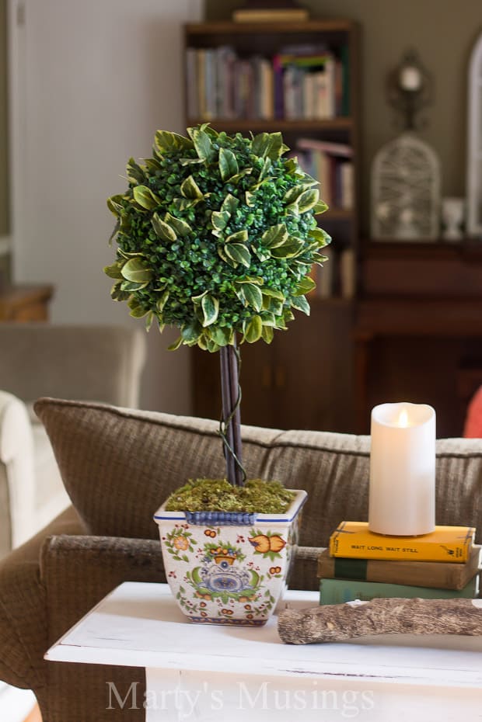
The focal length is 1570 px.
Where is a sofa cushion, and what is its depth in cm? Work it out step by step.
Location: (186, 449)
Edges: (56, 454), (366, 480)
Apparent size = √((366 - 56)² + (480 - 454)²) = 311 px
True size ≈ 46.0 cm
Distance = focal length × true size / apparent size = 1570 × 46.0 / 311 = 232.2 cm
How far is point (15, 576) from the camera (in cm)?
228.5
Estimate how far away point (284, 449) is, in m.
2.32
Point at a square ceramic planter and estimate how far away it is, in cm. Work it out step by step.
Location: (228, 561)
Edges: (166, 571), (294, 549)
Apparent size = √((294 - 166)² + (571 - 549)²) = 130 px
True size ≈ 16.7 cm
Distance = focal length × true size / apparent size = 1570 × 16.7 / 130 = 201.7 cm
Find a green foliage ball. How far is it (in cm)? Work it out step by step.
Location: (216, 237)
Edges: (186, 344), (242, 136)
Apparent size = √((242 - 186)² + (344 - 136)²) = 215 px
True size ≈ 27.1 cm
Distance = focal length × true size / apparent size = 1570 × 27.1 / 215 = 197.9 cm
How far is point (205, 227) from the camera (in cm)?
194.8
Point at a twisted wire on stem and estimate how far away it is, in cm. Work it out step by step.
Location: (232, 414)
Edges: (235, 338), (235, 485)
Apparent size = 485 - 338 = 147 px
True size ≈ 19.8 cm
Distance = focal length × true size / apparent size = 1570 × 19.8 / 147 = 211.5 cm
